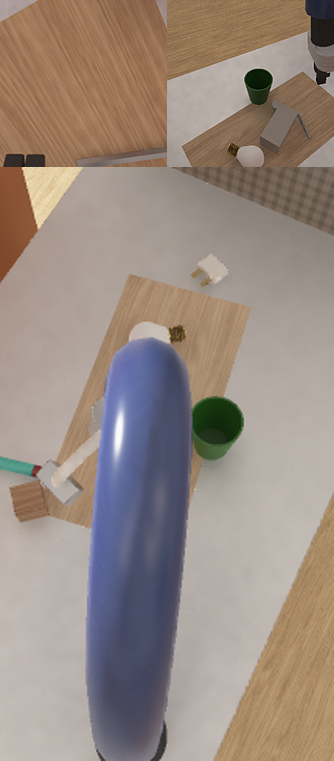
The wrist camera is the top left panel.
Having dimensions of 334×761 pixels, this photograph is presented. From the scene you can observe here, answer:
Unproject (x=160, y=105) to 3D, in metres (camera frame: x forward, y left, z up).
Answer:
(0.201, -0.057, -0.016)

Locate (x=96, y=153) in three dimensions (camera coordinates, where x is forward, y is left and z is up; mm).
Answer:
(205, -10, -55)

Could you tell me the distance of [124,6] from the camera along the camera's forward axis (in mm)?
176

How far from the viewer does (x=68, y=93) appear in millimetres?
188

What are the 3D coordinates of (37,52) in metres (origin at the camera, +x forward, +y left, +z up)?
(0.176, 0.032, 0.021)

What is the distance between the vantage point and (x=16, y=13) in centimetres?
16.7

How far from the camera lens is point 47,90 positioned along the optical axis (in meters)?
0.185

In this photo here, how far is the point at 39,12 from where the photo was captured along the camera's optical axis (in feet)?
0.554

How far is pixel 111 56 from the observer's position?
0.184 m

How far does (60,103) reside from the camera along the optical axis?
189 millimetres

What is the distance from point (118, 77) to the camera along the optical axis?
7.47 inches

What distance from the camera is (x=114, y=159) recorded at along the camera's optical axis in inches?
7.89
